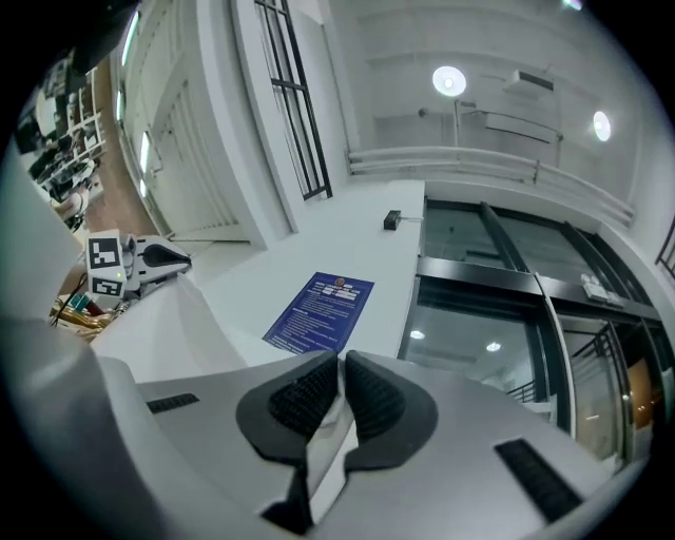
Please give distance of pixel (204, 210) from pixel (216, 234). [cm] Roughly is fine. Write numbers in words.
fifty-one centimetres
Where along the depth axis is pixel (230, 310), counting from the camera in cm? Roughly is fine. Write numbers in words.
sixty-nine centimetres
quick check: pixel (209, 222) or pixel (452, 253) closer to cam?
pixel (452, 253)
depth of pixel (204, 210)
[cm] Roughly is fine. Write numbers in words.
one hundred seventy-six centimetres
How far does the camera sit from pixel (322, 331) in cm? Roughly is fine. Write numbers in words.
fifty-one centimetres
